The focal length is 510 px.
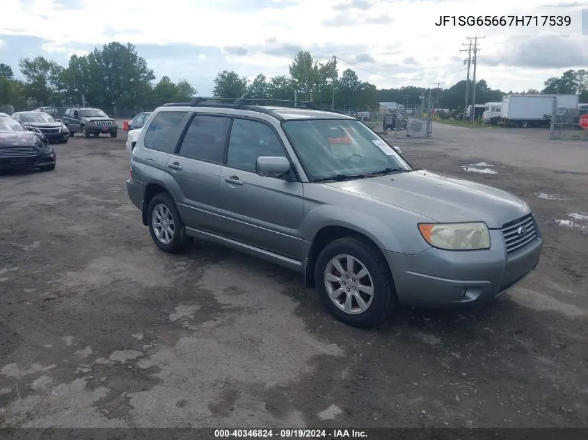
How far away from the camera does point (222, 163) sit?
5.51 meters

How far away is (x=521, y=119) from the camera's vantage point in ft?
165

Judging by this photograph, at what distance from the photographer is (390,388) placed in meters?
3.51

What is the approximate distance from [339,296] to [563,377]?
1.80 m

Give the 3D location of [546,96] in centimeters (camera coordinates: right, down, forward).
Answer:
(2433, -1186, 4916)

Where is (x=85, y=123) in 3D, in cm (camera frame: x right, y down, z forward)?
(-1150, -535, 2822)

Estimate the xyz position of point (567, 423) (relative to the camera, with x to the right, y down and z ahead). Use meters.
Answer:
(1.69, 1.26, 3.15)

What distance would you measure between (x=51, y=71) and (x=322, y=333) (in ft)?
274

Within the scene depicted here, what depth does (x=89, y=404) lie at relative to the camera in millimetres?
3275

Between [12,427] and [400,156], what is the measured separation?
4.41 metres

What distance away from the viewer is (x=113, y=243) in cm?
698

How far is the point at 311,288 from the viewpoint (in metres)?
5.16

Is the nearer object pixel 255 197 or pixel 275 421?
pixel 275 421

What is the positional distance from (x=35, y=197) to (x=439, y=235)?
9.06 m

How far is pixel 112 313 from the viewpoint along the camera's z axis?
468cm

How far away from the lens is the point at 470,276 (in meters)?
3.88

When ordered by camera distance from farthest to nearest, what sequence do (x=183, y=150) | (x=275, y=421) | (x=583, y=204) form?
(x=583, y=204) → (x=183, y=150) → (x=275, y=421)

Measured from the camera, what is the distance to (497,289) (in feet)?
13.4

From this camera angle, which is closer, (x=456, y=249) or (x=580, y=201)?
(x=456, y=249)

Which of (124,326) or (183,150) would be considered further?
(183,150)

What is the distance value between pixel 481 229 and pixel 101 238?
530cm

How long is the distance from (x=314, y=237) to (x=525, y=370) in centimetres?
198

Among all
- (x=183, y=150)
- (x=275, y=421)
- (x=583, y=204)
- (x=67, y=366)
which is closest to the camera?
(x=275, y=421)
